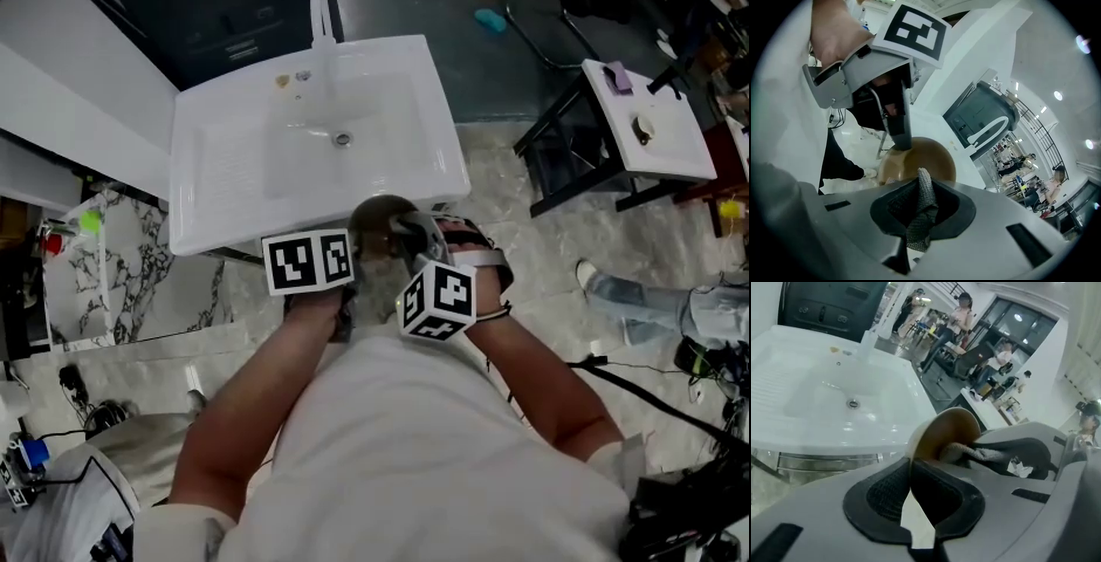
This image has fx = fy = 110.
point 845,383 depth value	15.8 inches
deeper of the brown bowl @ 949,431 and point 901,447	point 901,447
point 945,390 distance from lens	81.8 inches
